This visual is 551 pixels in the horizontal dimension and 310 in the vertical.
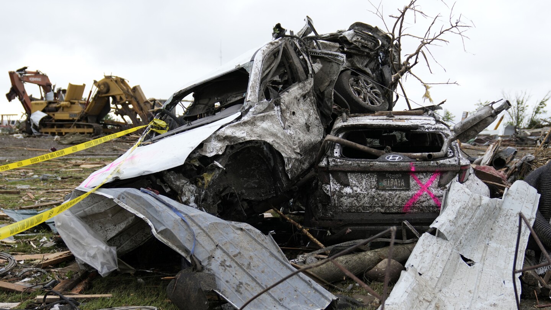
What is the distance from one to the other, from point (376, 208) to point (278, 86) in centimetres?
195

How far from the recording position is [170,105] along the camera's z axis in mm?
6035

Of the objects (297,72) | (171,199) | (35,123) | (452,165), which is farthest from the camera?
(35,123)

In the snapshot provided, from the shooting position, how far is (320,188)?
445cm

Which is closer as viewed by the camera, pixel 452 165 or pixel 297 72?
pixel 452 165

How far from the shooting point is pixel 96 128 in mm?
20266

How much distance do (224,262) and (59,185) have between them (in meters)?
7.10

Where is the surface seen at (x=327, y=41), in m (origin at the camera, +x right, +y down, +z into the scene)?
(0.88, -1.92, 7.50)

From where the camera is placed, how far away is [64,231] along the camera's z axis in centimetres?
381

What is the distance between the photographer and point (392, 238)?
1.73 m

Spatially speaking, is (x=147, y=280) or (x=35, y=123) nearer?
(x=147, y=280)

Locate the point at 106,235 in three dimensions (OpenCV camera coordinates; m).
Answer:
(-1.43, 0.68, 3.75)

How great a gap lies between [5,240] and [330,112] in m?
4.20

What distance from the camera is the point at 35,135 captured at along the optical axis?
21.9 meters

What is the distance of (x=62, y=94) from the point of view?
2362cm

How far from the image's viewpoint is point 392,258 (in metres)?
3.94

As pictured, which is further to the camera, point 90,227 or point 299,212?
point 299,212

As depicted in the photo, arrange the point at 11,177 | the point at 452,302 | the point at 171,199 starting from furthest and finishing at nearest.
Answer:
the point at 11,177
the point at 171,199
the point at 452,302

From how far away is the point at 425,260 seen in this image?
10.8 ft

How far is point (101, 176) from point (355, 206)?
242 cm

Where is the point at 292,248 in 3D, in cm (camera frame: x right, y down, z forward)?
(19, 103, 487)

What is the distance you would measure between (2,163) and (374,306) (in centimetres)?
1259

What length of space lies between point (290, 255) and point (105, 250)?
1896 millimetres
